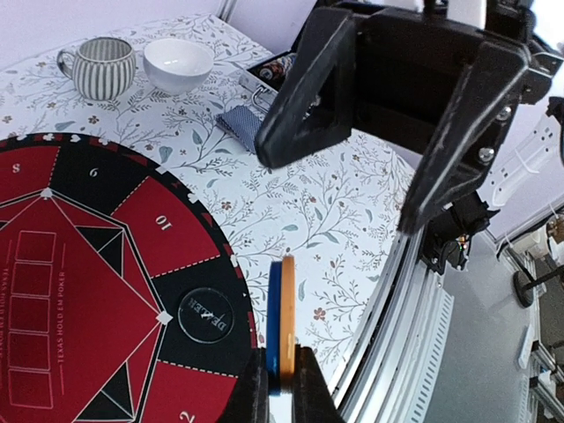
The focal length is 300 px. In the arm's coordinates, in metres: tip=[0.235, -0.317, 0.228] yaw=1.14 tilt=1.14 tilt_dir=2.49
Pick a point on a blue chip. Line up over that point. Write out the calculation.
Blue chip: at (275, 279)
Going straight down, the gripper lands at: (184, 381)
Error right in the image ≈ -0.011 m, ignoring height (the point only appears right of the landing spot because of the viewpoint)
Error up in the image ≈ 0.021 m
Image right, in the arm's axes = (cos(yaw), sin(yaw)) = (cos(1.14), sin(1.14)) = (0.418, 0.909)
Image up, in the arm's axes = (-sin(yaw), cos(yaw)) = (-0.909, 0.418)
Move = error right * image right + error up * image up = -0.011 * (0.418, 0.909) + 0.021 * (-0.909, 0.418) = (-0.024, -0.001) m
Goal = tip + move = (0.235, -0.317) + (-0.024, -0.001) = (0.211, -0.318) m
Length of the move = sqrt((-0.024)^2 + (-0.001)^2) = 0.024 m
Lined up before moving (within 0.02 m)? 0.024 >= 0.02, so no
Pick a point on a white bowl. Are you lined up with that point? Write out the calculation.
White bowl: at (179, 74)
Going straight down, the gripper lands at: (184, 381)
Error right in the image ≈ -0.093 m
Error up in the image ≈ 0.378 m
Image right, in the arm's axes = (cos(yaw), sin(yaw)) = (cos(1.14), sin(1.14)) = (0.418, 0.909)
Image up, in the arm's axes = (-sin(yaw), cos(yaw)) = (-0.909, 0.418)
Move = error right * image right + error up * image up = -0.093 * (0.418, 0.909) + 0.378 * (-0.909, 0.418) = (-0.382, 0.073) m
Goal = tip + move = (0.235, -0.317) + (-0.382, 0.073) = (-0.147, -0.244) m
Length of the move = sqrt((-0.382)^2 + 0.073^2) = 0.389 m
Lined up (within 0.02 m)? 0.389 >= 0.02, so no
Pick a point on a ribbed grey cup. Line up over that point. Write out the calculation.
Ribbed grey cup: at (102, 70)
Going straight down, the gripper lands at: (184, 381)
Error right in the image ≈ -0.199 m
Error up in the image ≈ 0.338 m
Image right, in the arm's axes = (cos(yaw), sin(yaw)) = (cos(1.14), sin(1.14)) = (0.418, 0.909)
Image up, in the arm's axes = (-sin(yaw), cos(yaw)) = (-0.909, 0.418)
Move = error right * image right + error up * image up = -0.199 * (0.418, 0.909) + 0.338 * (-0.909, 0.418) = (-0.390, -0.040) m
Goal = tip + move = (0.235, -0.317) + (-0.390, -0.040) = (-0.155, -0.357) m
Length of the move = sqrt((-0.390)^2 + (-0.040)^2) = 0.392 m
Lined up before moving (within 0.02 m)? 0.392 >= 0.02, so no
